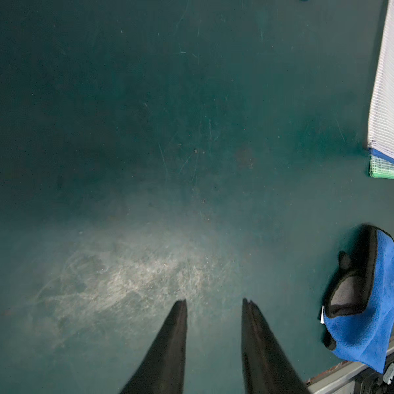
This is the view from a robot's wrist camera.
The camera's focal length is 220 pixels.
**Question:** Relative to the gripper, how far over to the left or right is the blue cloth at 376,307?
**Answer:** Just about 198 millimeters right.

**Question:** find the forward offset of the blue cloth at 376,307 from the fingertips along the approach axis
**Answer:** 123 millimeters forward.

